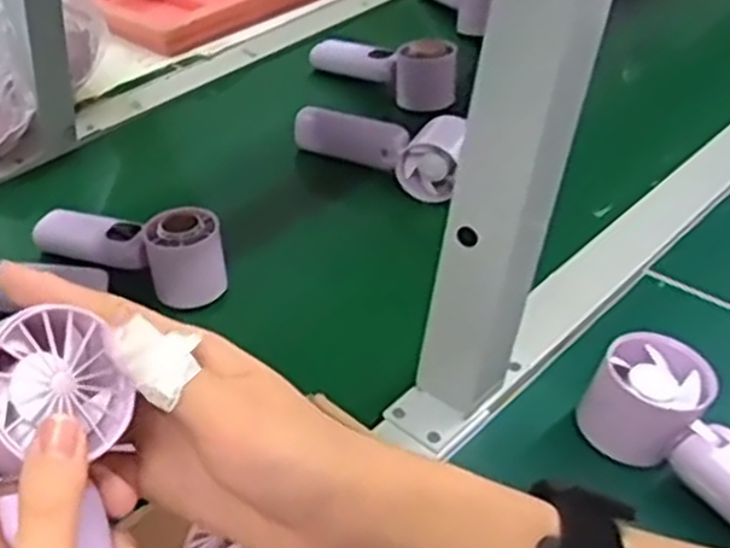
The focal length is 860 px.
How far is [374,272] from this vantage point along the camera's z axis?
83.2 centimetres

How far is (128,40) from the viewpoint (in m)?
0.909

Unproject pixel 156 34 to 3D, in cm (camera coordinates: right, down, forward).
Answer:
(-22.7, -26.1, 90.5)

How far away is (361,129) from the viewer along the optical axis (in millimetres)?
753

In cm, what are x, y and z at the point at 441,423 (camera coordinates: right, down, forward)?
(3.9, 8.8, 54.5)

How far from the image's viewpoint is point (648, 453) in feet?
1.766

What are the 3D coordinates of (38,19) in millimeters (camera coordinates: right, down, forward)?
(-271, -213, 671)

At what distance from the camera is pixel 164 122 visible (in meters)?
1.083

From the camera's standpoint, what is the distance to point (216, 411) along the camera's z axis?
0.932 feet

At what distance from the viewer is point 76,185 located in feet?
2.671

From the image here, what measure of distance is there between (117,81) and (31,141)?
0.168 meters

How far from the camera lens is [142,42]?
90.8cm

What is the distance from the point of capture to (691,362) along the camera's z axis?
1.761ft
